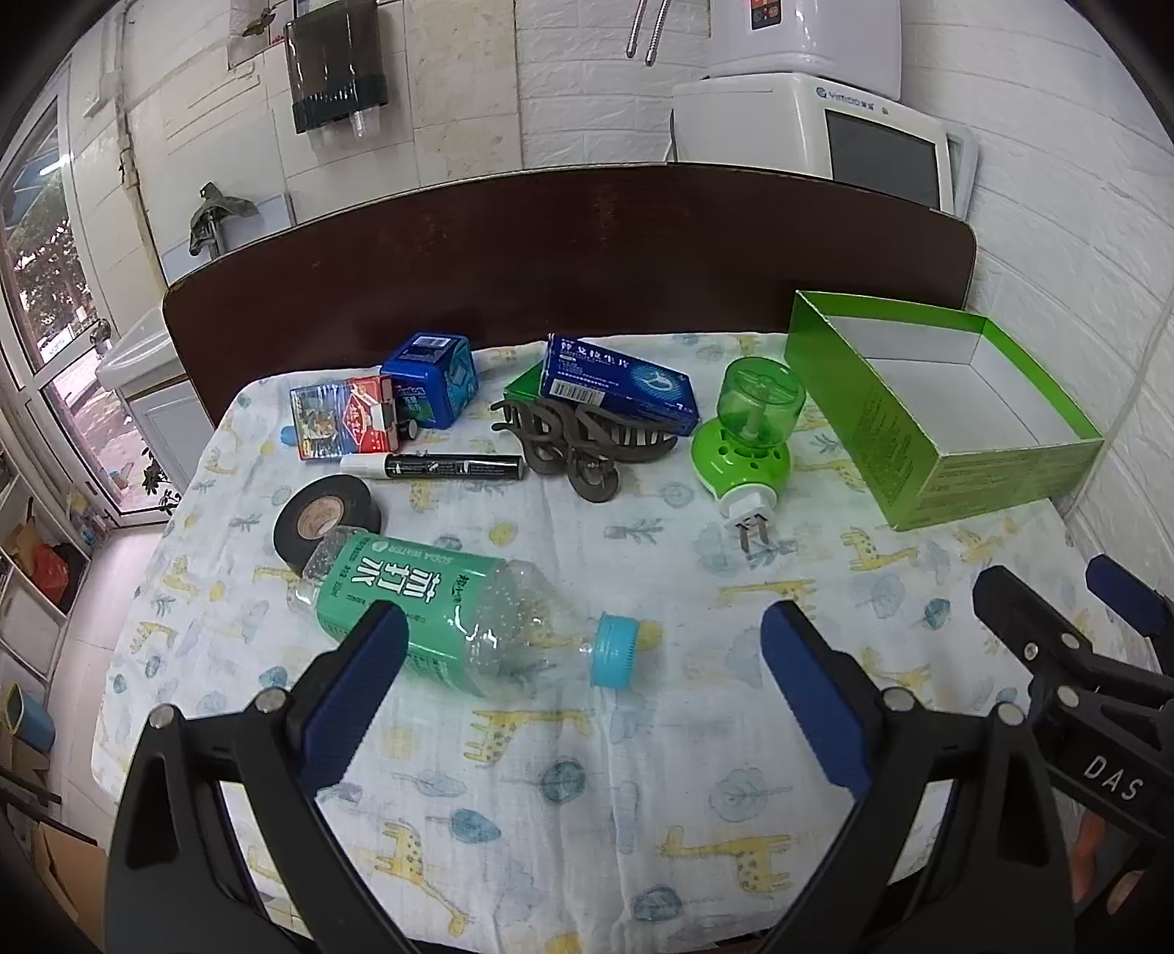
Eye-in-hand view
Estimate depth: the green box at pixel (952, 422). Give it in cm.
approx. 30.5 centimeters
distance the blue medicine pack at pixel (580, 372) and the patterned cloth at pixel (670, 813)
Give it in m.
approx. 0.246 meters
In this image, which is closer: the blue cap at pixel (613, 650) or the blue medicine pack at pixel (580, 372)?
the blue cap
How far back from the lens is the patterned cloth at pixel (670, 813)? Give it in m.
approx. 0.143 meters
